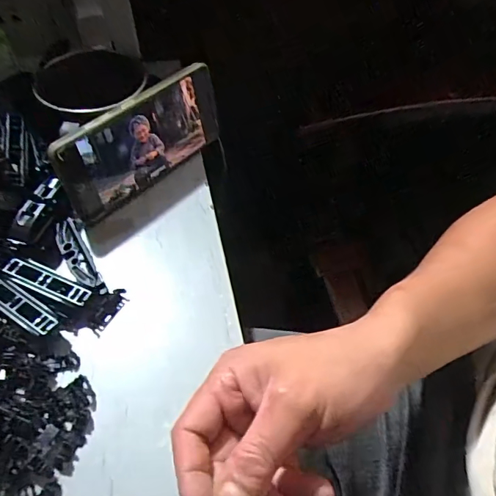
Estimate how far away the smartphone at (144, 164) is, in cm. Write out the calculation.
Edge pixels: (64, 189), (213, 90)
Physical size parallel to the image plane ≈ 15.5 cm
Apparent size = sqrt((213 - 64)^2 + (189 - 90)^2) = 179 px
Focal length ≈ 470 px
Distance = focal length * physical size / apparent size = 470 * 15.5 / 179 = 40.7 cm
